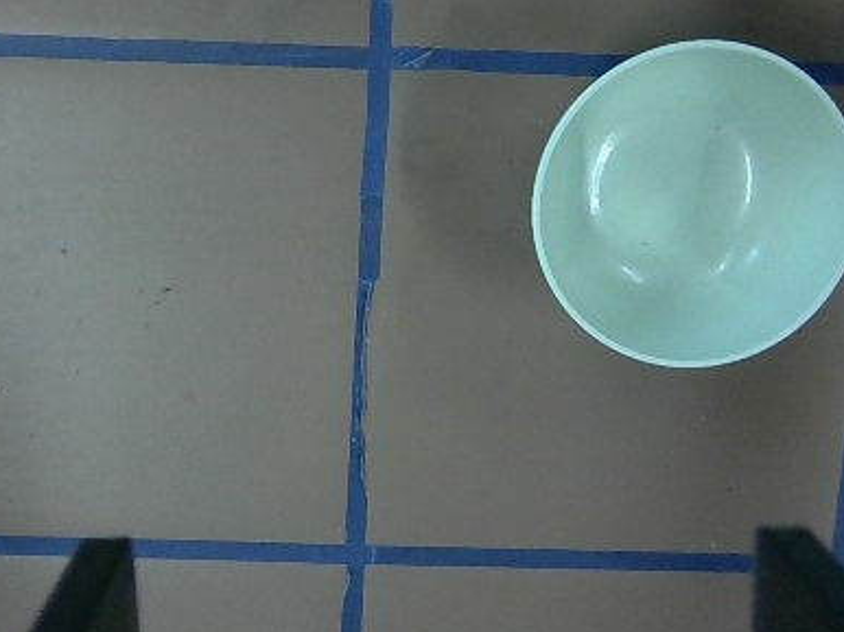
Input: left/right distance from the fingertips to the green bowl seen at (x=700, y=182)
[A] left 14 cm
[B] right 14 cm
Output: B
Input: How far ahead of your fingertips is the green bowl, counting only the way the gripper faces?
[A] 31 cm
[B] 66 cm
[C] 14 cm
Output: A
